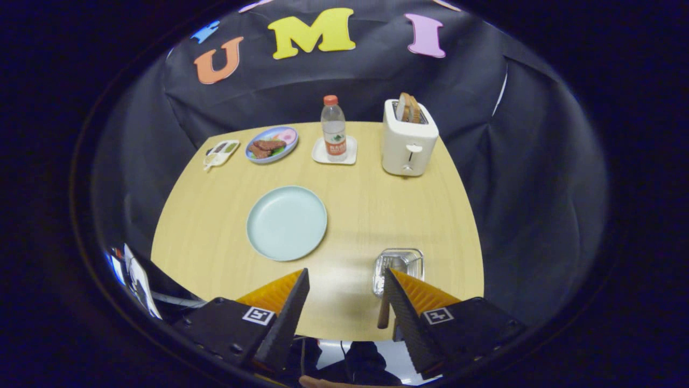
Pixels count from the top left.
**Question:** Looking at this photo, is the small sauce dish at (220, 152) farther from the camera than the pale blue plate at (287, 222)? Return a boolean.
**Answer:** True

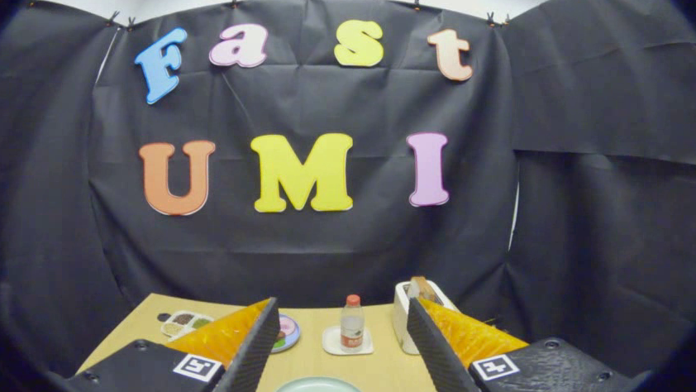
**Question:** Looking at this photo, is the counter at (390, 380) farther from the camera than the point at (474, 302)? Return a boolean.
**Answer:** False

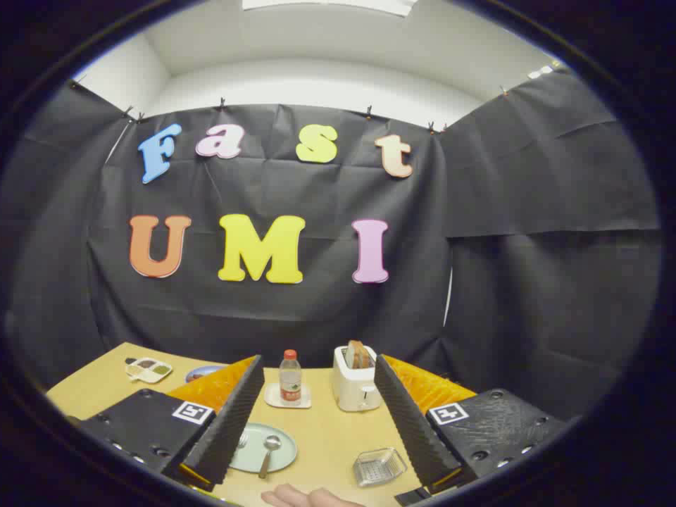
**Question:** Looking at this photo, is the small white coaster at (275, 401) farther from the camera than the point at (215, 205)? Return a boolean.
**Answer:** False

